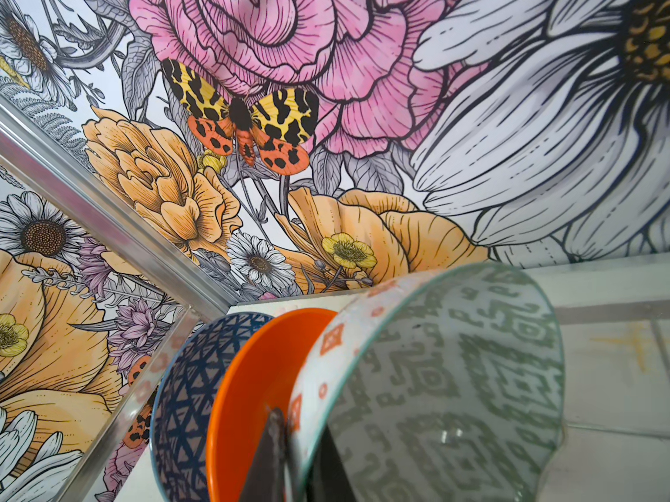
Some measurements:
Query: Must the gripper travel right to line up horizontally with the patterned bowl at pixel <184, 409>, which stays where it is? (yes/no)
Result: no
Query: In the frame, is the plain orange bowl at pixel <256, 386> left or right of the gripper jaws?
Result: left
